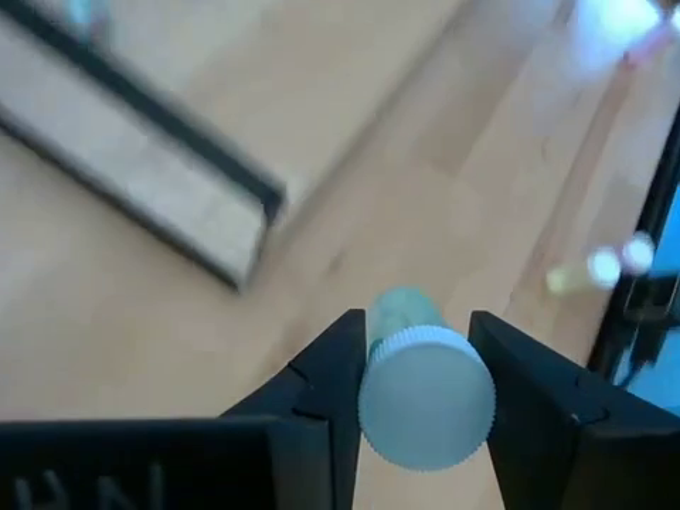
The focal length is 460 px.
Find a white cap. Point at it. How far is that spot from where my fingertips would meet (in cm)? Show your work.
Where the fingertips would meet: pixel (420, 339), depth ≈ 11.0 cm
White cap: pixel (425, 397), depth ≈ 8.4 cm
Forward = object depth − fingertip depth = 8.4 − 11.0 = -2.6 cm
Right of the fingertips ≈ -0.1 cm
Down from the fingertips ≈ 0.6 cm
Distance = √(forward² + right² + down²) = √((-2.6)² + (-0.1)² + 0.6²) = 2.7 cm
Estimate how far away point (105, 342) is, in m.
0.275
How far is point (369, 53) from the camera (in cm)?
34.0
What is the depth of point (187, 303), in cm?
29.6
